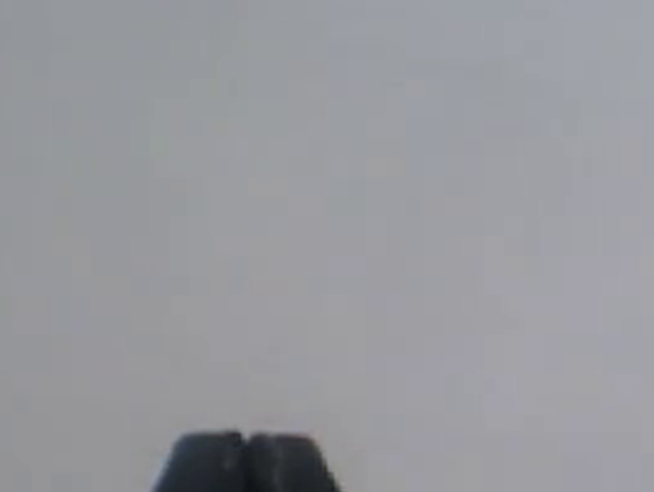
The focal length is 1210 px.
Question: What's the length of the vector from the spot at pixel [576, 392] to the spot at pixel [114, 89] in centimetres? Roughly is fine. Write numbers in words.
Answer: Thirty-one centimetres.

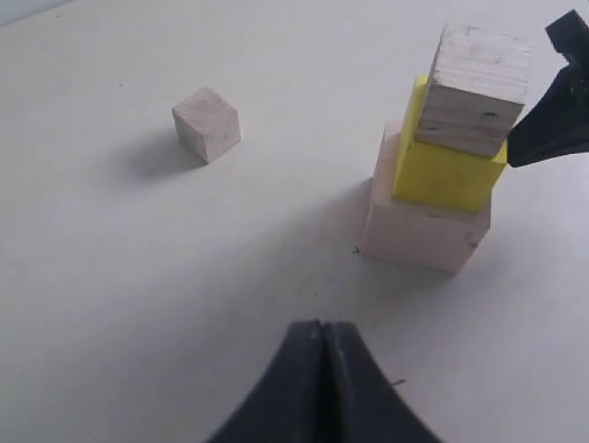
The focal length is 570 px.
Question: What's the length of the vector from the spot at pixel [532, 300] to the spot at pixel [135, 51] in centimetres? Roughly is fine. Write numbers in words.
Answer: Forty-two centimetres.

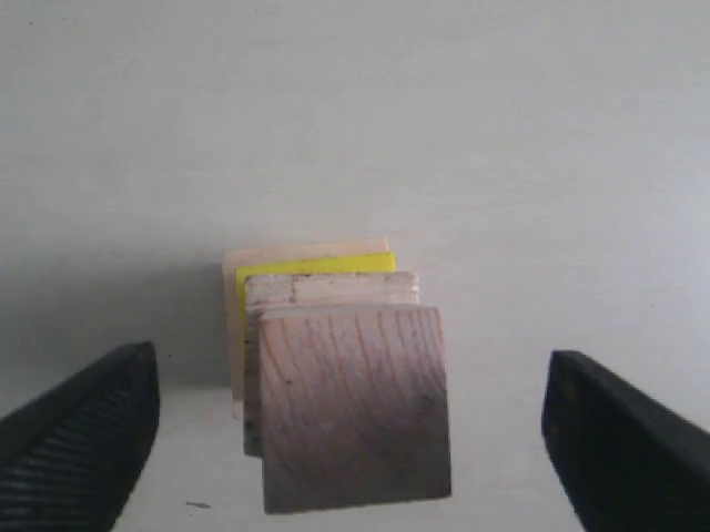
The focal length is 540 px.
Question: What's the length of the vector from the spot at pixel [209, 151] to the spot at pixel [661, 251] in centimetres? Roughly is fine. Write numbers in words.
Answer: Thirty-one centimetres.

